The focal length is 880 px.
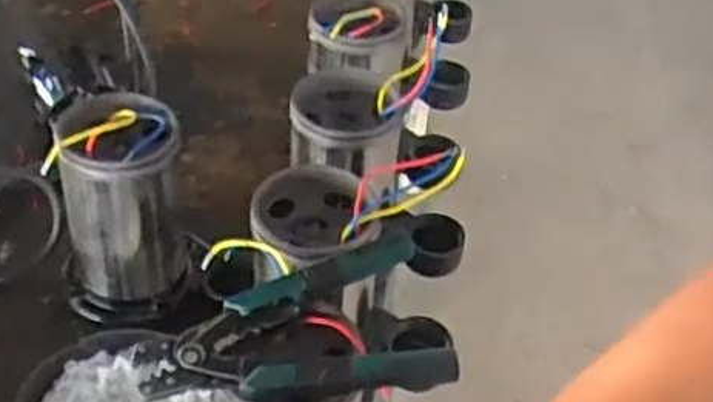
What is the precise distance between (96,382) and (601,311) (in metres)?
1.696

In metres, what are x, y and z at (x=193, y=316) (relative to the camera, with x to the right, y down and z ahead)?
(-0.136, 0.096, 0.741)

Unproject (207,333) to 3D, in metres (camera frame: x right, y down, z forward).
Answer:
(-0.088, 0.078, 0.527)

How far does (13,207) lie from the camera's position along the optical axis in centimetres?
84.0

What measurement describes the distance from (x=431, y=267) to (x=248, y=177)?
239 millimetres

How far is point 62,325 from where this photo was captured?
76.6 centimetres

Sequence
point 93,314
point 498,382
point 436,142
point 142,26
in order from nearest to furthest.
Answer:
point 93,314
point 436,142
point 142,26
point 498,382

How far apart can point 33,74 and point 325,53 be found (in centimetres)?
30.2

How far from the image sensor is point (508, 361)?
2050mm

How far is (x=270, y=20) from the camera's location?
1118mm

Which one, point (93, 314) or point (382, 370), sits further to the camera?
point (93, 314)

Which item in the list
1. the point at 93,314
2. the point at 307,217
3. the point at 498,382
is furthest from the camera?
the point at 498,382

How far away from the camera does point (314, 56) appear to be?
0.800 metres

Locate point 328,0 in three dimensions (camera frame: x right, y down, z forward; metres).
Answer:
(-0.026, -0.189, 0.836)

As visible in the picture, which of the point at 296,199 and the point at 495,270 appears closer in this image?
the point at 296,199

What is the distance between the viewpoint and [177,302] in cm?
73.6

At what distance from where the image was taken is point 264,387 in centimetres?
49.7

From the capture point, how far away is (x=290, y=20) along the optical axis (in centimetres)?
110.2

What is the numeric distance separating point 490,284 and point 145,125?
1467mm

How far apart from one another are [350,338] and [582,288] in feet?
5.618

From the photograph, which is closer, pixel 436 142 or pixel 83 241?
pixel 83 241

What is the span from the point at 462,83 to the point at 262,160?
239mm

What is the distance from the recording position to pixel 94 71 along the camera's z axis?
87.6cm
